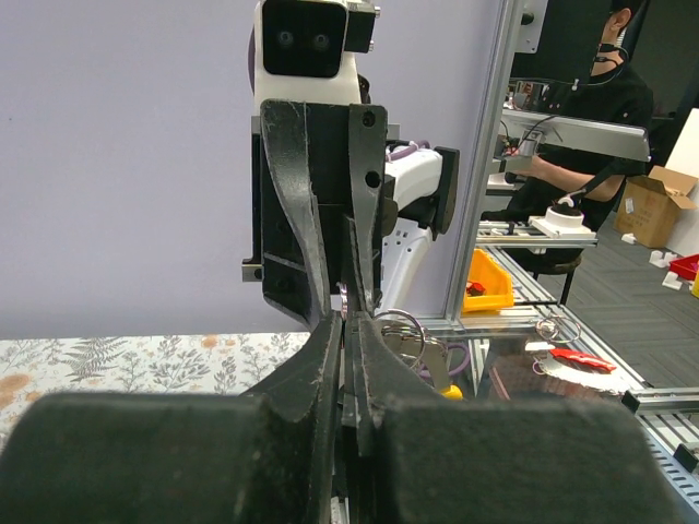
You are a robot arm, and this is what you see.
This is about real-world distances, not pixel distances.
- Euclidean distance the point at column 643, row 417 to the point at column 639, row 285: 3.125 metres
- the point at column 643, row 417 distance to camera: 0.693 metres
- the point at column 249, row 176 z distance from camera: 0.749 metres
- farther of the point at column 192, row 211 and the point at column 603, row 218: the point at column 603, row 218
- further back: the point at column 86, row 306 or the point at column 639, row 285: the point at column 639, row 285
